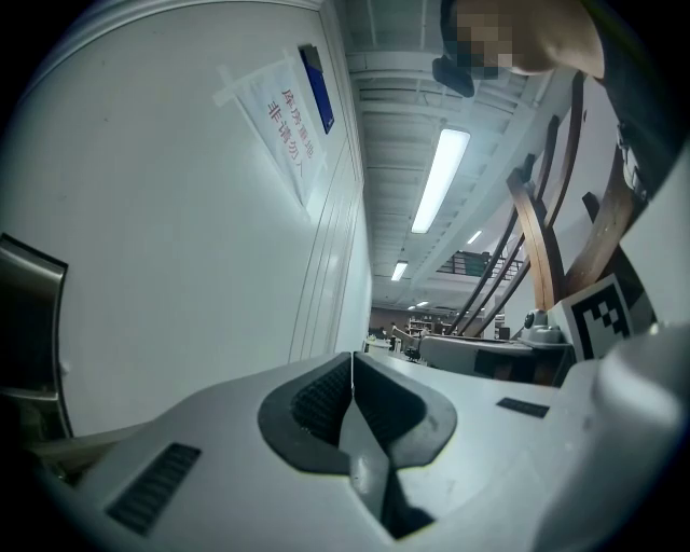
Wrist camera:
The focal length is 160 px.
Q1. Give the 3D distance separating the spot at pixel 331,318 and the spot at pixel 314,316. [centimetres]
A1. About 20.5 centimetres, straight-line.

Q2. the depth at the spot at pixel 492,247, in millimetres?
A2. Close to 2714 millimetres.

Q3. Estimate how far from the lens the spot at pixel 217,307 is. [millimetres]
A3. Close to 191 millimetres.

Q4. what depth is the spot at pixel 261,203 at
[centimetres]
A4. The depth is 25.3 centimetres.

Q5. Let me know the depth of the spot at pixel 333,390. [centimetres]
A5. It's about 8.1 centimetres away.

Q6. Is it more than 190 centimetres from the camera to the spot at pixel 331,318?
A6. No.

